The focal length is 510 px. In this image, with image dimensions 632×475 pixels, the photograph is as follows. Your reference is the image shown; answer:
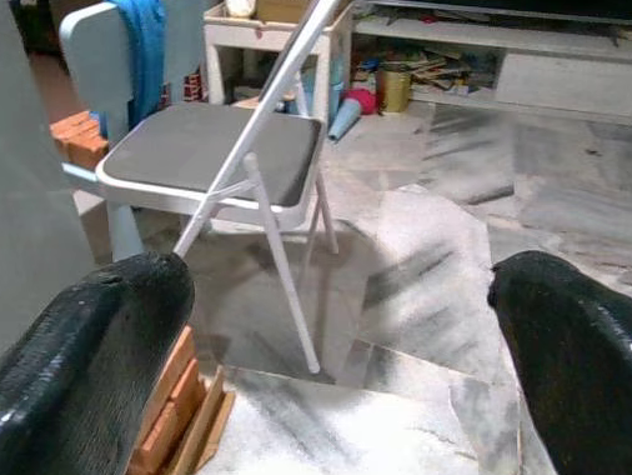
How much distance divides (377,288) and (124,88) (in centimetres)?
72.5

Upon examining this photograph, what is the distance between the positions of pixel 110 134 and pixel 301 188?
1.413 feet

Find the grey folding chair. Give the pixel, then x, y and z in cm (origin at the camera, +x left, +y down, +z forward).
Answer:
(216, 145), at (19.0, -17.4, 96.6)

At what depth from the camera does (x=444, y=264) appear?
4.390 feet

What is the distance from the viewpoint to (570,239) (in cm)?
144.3

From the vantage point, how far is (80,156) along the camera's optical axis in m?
1.08

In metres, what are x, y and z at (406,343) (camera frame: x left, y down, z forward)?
(-0.198, 0.233, 1.121)

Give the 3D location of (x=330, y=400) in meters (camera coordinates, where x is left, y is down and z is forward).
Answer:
(-0.028, 0.322, 0.996)

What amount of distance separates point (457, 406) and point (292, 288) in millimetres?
411

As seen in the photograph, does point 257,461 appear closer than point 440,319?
Yes

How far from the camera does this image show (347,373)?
1.05 meters

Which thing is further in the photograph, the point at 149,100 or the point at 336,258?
the point at 336,258

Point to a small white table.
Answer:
(261, 36)

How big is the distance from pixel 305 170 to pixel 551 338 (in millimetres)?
861

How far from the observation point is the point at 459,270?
1.32m

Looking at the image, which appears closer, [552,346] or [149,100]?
[552,346]

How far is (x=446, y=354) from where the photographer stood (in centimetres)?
110.0

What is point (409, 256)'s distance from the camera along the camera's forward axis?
1356 mm

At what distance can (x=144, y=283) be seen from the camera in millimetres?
84
